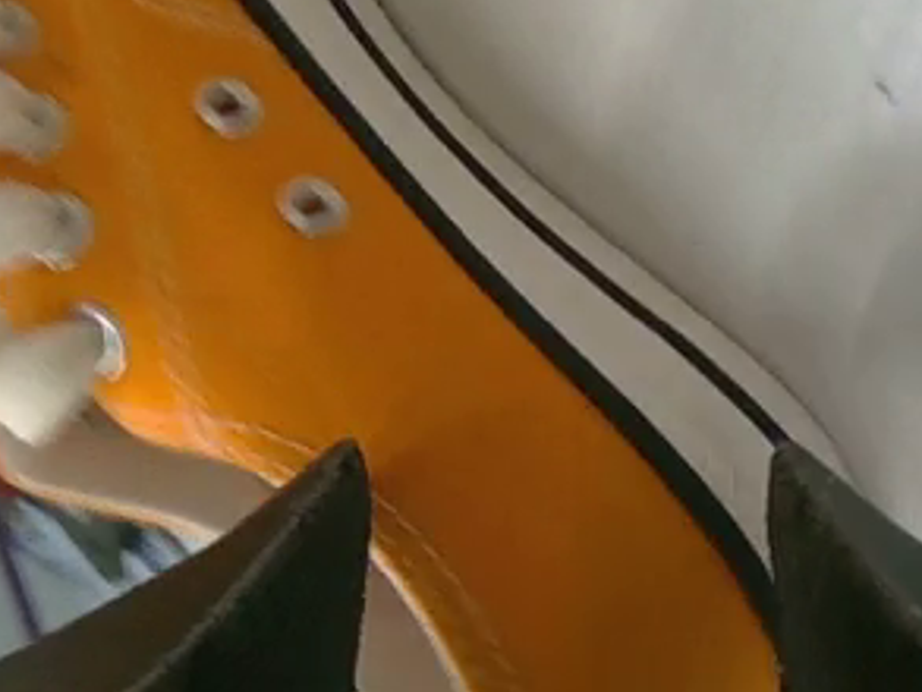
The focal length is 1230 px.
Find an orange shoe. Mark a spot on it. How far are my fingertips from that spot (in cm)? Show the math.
Where the fingertips would meet: at (562, 471), depth ≈ 14.9 cm
Orange shoe: at (240, 246), depth ≈ 16.7 cm
Forward = object depth − fingertip depth = 16.7 − 14.9 = 1.8 cm
Right of the fingertips ≈ -4.4 cm
Down from the fingertips ≈ -2.8 cm
Distance = √(forward² + right² + down²) = √(1.8² + (-4.4)² + (-2.8)²) = 5.5 cm
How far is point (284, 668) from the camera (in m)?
0.107
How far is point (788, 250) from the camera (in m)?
0.162
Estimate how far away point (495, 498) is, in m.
0.154
